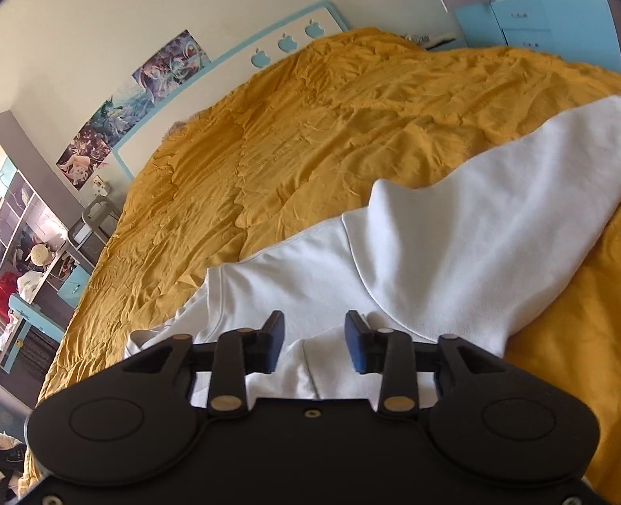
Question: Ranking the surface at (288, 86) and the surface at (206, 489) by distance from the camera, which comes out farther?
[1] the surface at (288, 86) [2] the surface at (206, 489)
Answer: [1] the surface at (288, 86)

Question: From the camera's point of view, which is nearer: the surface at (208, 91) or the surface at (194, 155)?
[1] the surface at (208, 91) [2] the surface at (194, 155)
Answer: [2] the surface at (194, 155)

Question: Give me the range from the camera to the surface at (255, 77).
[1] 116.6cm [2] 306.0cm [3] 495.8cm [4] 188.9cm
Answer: [1] 116.6cm

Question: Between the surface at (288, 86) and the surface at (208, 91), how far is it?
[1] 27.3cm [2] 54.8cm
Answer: [2] 54.8cm

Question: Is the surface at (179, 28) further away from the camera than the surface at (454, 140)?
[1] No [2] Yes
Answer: [2] Yes

